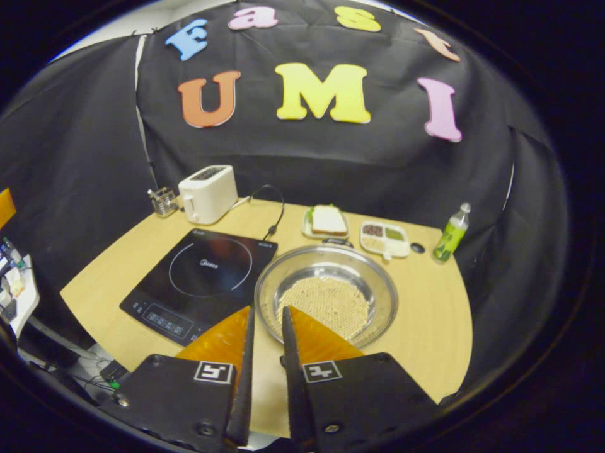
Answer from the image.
**Question:** What's the range from the camera to the white toaster at (207, 194)? Report lengths in centimeters.
**Answer:** Approx. 58.2 centimeters

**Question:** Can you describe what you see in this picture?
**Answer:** A gripper with orange fingers is over a wooden table with a black cooktop, a metal pan of pale grainy material, a white toaster, a sandwich, a divided tray and a green bottle, in front of a black curtain with colourful letters.

**Question:** Quick sanity check: the shallow steel pot at (326, 296) more than 90 centimeters out from the camera? Answer yes or no.
**Answer:** No

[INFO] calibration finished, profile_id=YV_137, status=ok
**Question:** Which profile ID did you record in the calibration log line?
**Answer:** The recorded profile ID is YV_137.

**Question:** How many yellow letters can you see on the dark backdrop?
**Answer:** Two

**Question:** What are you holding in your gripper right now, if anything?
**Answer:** Nothing

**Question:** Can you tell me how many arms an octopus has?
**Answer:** An octopus has eight arms.

